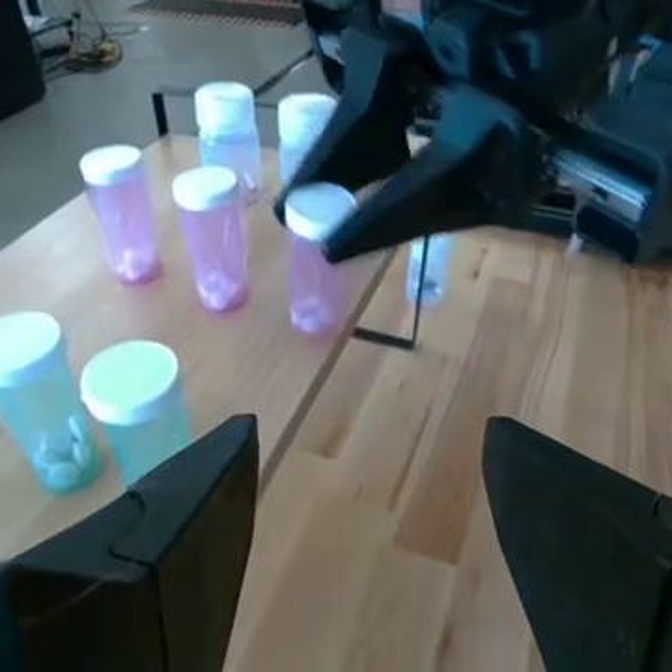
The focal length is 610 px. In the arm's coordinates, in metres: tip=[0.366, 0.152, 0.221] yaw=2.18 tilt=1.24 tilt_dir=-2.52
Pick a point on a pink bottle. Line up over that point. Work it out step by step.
Pink bottle: at (318, 252)
Where the gripper would land: below the image
Gap right in the image ≈ -0.015 m
Gap up in the image ≈ 0.122 m
Image right, in the arm's axes = (cos(yaw), sin(yaw)) = (cos(2.18), sin(2.18)) = (-0.572, 0.820)
Image up, in the arm's axes = (-sin(yaw), cos(yaw)) = (-0.820, -0.572)
Move = gap right * image right + gap up * image up = -0.015 * (-0.572, 0.820) + 0.122 * (-0.820, -0.572) = (-0.091, -0.082) m
New position = tip + move = (0.366, 0.152) + (-0.091, -0.082) = (0.275, 0.070) m
Distance to move = sqrt((-0.091)^2 + (-0.082)^2) = 0.122 m
Lined up before the move (within 0.02 m)? 0.122 >= 0.02, so no
